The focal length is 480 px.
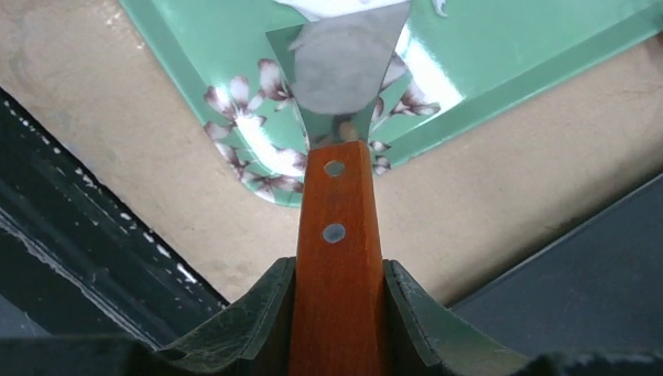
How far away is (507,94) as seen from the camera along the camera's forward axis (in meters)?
0.295

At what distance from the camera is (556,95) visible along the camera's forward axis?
30.1cm

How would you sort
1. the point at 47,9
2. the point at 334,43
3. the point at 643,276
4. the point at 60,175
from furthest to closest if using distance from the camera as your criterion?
1. the point at 643,276
2. the point at 60,175
3. the point at 47,9
4. the point at 334,43

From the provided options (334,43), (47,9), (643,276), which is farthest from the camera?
(643,276)

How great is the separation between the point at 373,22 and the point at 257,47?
7.2cm

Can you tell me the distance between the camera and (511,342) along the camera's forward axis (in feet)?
1.224

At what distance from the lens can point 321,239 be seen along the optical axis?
0.132m

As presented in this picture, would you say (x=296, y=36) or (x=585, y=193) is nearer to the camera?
(x=296, y=36)

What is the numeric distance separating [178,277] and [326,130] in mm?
206

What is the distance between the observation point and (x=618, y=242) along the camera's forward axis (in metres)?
0.341

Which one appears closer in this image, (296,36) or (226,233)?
(296,36)

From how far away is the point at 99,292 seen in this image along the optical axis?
0.343 metres

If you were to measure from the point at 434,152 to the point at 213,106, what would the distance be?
0.471 feet

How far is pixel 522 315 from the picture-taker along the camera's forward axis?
1.192 ft

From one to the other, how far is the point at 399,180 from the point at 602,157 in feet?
0.460

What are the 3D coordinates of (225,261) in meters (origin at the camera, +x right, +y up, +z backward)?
(-0.075, -0.052, -0.342)

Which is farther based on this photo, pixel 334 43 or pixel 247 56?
pixel 247 56

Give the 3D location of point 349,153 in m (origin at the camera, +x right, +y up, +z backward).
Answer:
(0.006, 0.012, -0.163)

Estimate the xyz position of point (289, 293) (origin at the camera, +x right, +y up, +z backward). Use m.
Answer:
(-0.010, -0.025, -0.114)

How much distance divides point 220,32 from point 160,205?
0.122m

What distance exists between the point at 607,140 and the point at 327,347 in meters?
0.289

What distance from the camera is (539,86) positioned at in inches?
11.47

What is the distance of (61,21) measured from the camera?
0.280 metres
